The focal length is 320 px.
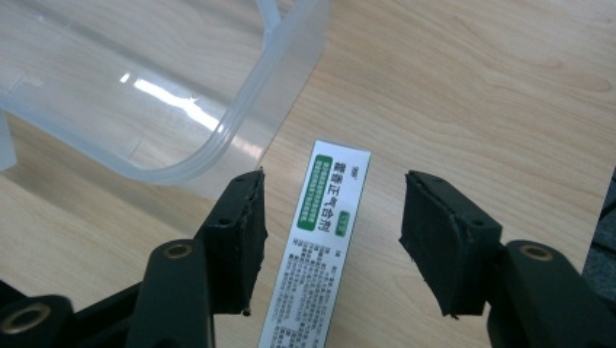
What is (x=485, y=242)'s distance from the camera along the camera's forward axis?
0.229 feet

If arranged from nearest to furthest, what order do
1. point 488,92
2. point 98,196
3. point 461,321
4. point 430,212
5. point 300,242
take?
point 430,212 → point 300,242 → point 461,321 → point 98,196 → point 488,92

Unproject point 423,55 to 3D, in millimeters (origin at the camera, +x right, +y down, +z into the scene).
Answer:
(99, -101, 268)

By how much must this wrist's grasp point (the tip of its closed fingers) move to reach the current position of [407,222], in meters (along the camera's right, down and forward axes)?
(0.024, 0.010, -0.008)

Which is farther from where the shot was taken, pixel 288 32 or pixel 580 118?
pixel 580 118

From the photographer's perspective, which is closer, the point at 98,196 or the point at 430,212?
the point at 430,212

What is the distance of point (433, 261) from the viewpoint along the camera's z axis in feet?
0.276

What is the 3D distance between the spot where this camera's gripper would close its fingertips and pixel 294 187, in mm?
130

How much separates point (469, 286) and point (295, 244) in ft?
0.264

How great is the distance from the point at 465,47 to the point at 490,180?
0.386 feet

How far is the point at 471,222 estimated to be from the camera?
0.235ft

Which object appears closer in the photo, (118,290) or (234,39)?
(118,290)

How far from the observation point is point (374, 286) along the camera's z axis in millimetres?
224

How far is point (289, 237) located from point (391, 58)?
0.195 metres

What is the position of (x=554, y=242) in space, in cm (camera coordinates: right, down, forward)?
(18.3, 5.1, 23.1)

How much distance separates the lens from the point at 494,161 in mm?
246

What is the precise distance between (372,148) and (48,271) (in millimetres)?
256

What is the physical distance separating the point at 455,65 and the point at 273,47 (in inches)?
7.13

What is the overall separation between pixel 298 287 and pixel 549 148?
236mm

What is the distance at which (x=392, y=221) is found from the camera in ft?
0.772

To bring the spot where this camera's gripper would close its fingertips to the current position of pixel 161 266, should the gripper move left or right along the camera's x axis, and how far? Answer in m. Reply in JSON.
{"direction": "left", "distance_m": 0.038}

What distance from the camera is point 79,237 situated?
232mm

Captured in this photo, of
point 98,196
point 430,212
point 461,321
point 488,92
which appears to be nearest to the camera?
point 430,212

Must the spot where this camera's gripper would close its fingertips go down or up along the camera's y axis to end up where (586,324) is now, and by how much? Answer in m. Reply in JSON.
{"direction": "down", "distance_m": 0.017}

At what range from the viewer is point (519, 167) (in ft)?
0.803

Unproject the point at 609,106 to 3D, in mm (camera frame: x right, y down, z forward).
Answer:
(247, -55, 257)

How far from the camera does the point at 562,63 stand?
0.874ft
